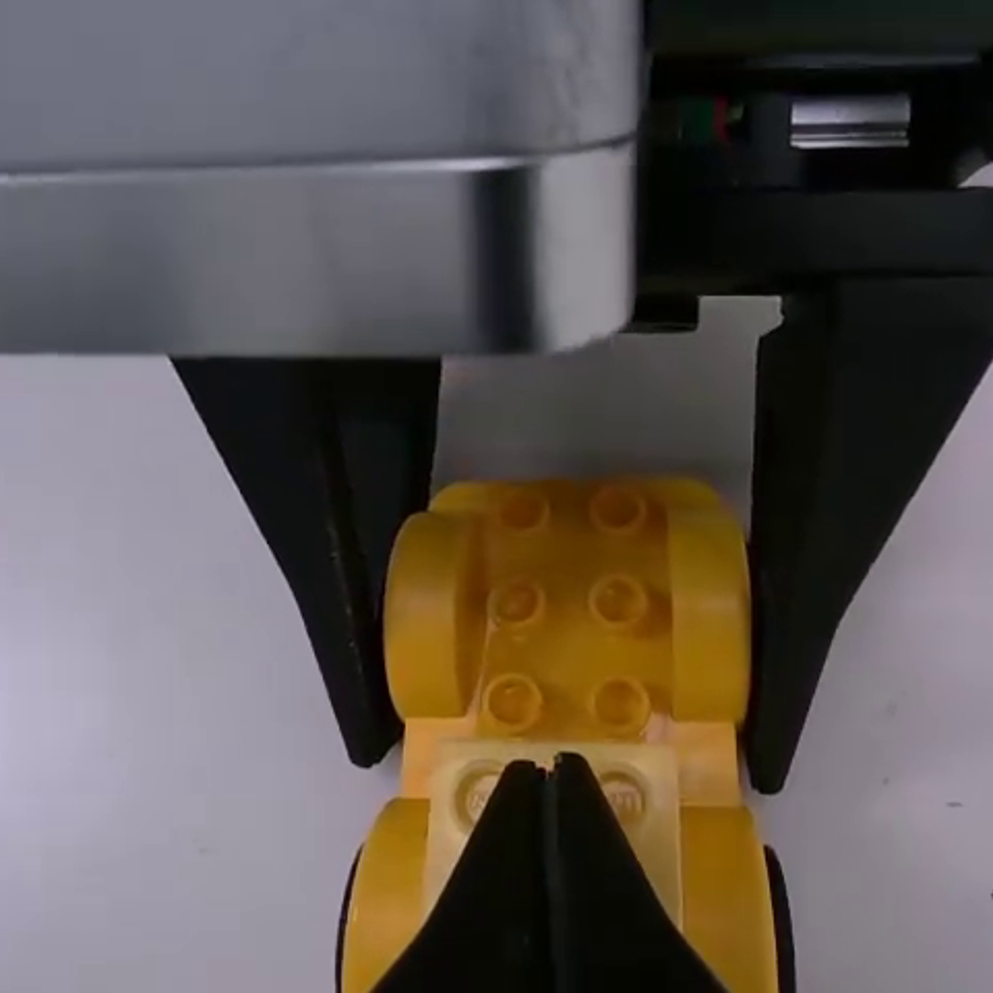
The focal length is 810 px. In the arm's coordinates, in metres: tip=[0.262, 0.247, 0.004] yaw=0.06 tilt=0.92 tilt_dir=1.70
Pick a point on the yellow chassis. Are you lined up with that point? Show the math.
Yellow chassis: at (569, 561)
Going straight down, the gripper lands at: (573, 835)
Offset right in the picture ≈ 0.002 m
Offset up in the picture ≈ 0.036 m
Picture right, in the arm's axes = (cos(yaw), sin(yaw)) = (cos(0.06), sin(0.06)) = (0.998, 0.060)
Picture up, in the arm's axes = (-sin(yaw), cos(yaw)) = (-0.060, 0.998)
Move = offset right · picture right + offset up · picture up = 0.002 · (0.998, 0.060) + 0.036 · (-0.060, 0.998) = (0.000, 0.036) m
Goal = tip + move = (0.262, 0.247) + (0.000, 0.036) = (0.262, 0.283) m
Length of the move = √(0.000² + 0.036²) = 0.036 m
Lined up (within 0.02 m)? 0.036 ≥ 0.02, so no
